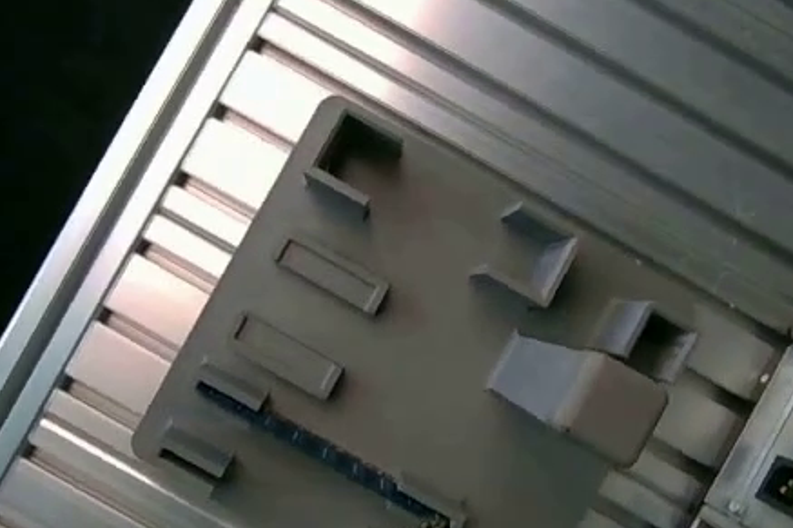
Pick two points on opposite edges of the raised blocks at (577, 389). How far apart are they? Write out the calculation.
Physical span ≈ 2.8 cm
Edges: (555, 431), (598, 353)
Span in pixels = √((598 − 555)² + (431 − 353)²) = 89 px
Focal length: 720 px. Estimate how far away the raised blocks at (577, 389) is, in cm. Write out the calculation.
Depth = focal length × physical span / span in pixels = 720 × 2.8 / 89 = 22.7 cm
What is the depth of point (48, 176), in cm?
117.9
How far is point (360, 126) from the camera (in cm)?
33.4
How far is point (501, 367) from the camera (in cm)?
35.6
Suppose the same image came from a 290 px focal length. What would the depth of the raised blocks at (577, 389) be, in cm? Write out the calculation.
Depth = focal length × physical span / span in pixels = 290 × 2.8 / 89 = 9.1 cm
